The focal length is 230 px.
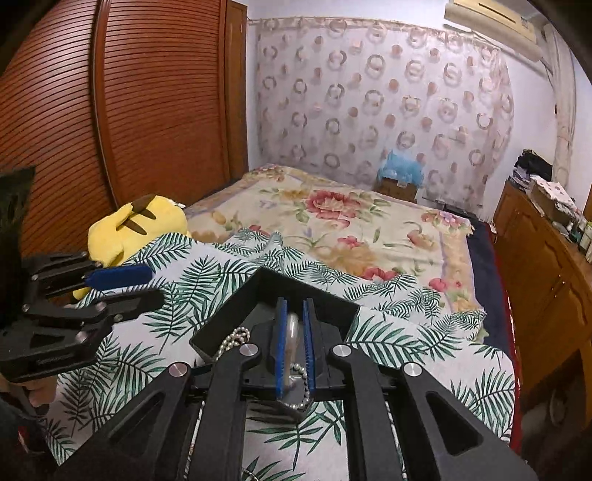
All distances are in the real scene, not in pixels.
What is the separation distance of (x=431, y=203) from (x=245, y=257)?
1723 mm

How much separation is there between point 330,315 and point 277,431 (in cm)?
14.2

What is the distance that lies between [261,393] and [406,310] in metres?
0.576

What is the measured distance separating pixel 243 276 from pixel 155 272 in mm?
162

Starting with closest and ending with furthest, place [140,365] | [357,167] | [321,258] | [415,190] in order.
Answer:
[140,365] < [321,258] < [415,190] < [357,167]

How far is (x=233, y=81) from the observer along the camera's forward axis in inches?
41.85

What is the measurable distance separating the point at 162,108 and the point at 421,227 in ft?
4.301

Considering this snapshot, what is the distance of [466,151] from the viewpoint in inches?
52.21

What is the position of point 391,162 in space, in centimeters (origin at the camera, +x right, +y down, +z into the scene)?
(81.2, -73.3, 169.7)

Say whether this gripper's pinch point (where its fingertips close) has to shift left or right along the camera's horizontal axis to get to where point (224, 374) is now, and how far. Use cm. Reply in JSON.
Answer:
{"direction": "left", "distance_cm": 2.4}

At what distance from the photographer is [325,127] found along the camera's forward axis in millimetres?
1776

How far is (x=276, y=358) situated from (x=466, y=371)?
28.2 cm

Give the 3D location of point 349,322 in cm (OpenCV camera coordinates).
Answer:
(5.8, 7.8, 22.9)

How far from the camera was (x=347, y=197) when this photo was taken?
1176 mm

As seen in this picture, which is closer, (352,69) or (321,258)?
(321,258)

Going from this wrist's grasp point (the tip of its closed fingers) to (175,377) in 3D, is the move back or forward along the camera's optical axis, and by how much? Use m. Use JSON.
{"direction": "back", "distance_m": 0.070}

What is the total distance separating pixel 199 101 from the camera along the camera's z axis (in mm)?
890

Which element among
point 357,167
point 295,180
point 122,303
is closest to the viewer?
point 122,303

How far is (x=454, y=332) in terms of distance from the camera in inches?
19.51

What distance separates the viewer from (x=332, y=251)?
32.33 inches

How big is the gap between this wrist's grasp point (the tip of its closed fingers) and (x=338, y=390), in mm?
66

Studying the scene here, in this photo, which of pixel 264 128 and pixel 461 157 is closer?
pixel 461 157

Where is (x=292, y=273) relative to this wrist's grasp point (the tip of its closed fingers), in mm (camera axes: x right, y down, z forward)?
(-9, 40, 585)

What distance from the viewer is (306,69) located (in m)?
1.509

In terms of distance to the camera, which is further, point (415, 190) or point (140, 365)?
point (415, 190)

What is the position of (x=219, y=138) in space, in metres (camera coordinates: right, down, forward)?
(-0.421, -0.623, 1.127)

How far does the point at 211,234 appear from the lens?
2.721 ft
